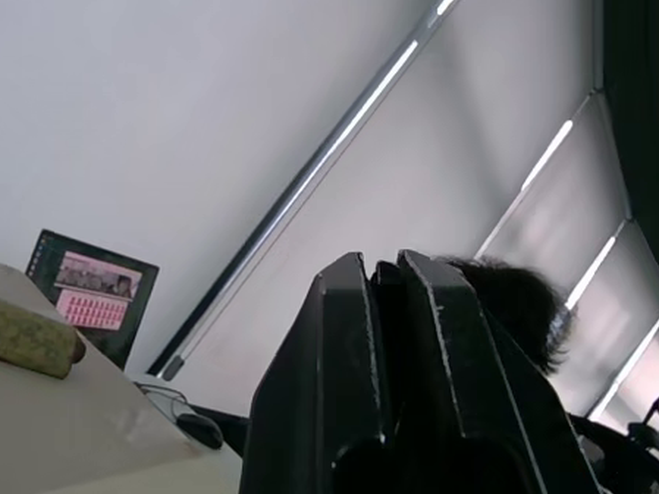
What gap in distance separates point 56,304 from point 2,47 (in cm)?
38.9

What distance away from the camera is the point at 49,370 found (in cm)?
59.5

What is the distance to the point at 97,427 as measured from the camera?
57.5 centimetres

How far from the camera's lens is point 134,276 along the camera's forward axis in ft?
3.607

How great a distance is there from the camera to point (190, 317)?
52.03 inches

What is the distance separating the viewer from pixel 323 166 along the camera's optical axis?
55.61 inches

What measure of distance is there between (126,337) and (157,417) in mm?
460

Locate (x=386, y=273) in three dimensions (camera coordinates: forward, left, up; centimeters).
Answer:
(8.6, -0.9, -0.4)

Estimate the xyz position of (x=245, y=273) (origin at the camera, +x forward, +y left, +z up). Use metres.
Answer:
(1.364, 0.195, -0.061)

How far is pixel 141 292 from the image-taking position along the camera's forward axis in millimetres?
1135

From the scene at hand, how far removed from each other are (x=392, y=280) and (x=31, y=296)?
773 millimetres

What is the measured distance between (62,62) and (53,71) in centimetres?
1.9

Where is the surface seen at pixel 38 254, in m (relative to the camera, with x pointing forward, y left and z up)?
(0.870, 0.435, -0.011)

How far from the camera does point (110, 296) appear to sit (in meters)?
1.045

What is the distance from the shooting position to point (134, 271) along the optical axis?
3.597 feet

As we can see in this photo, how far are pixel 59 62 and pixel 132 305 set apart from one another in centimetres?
46.3

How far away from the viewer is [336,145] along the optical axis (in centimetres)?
141.5
